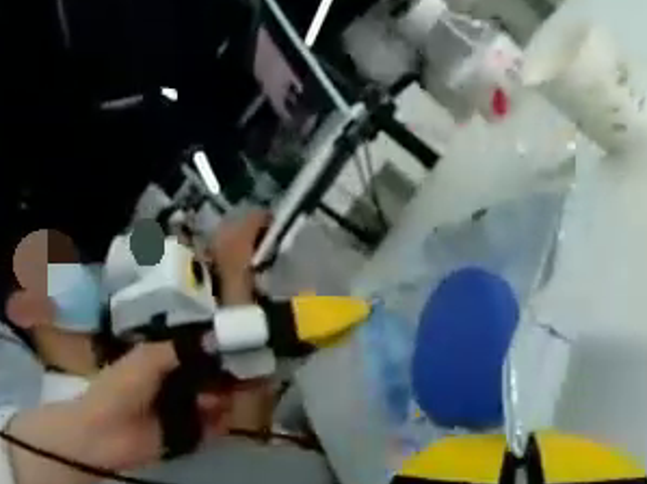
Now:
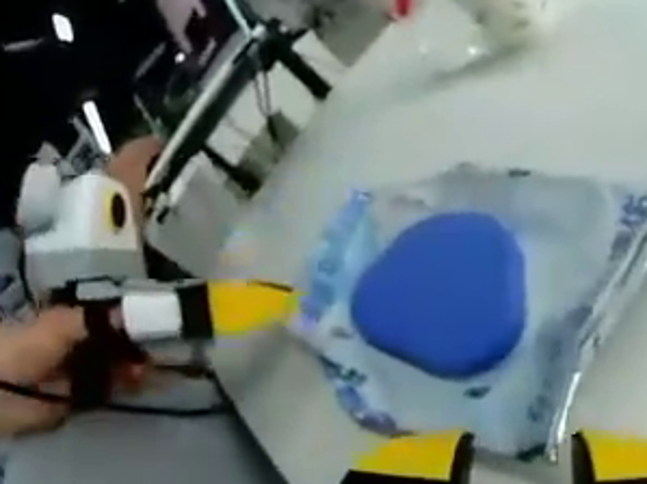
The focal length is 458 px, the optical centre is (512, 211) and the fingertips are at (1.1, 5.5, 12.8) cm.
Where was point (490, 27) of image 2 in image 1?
[587, 130]
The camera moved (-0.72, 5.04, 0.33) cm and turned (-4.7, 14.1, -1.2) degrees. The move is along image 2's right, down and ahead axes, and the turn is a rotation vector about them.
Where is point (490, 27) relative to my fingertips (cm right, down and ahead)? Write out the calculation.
Match in image 1: (587, 130)
Lens distortion: too large to triangulate
Estimated depth ≈ 30.8 cm
Right of the camera ≈ -1.6 cm
Down from the camera ≈ -13.2 cm
Offset = (right, down, depth) − fingertips = (-1.6, -13.2, 30.8) − (1.1, 5.5, 12.8) = (-2.7, -18.7, 18.0) cm
Would the fingertips close on that exact spot? no
